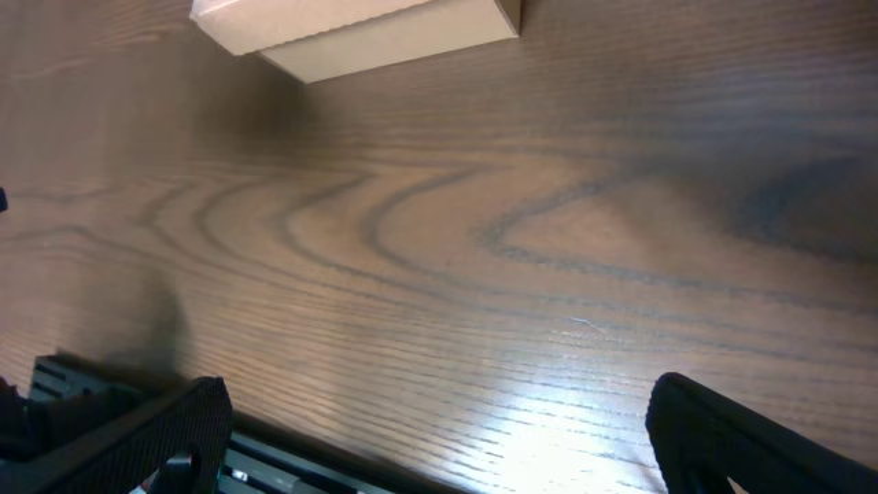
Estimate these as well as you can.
how far to strafe and how far to raise or lower to aim at the box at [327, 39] Answer: left: 7.6 cm and up: 7.3 cm
What's the along-axis gap between the gripper tips and the box? Answer: 26.2 cm
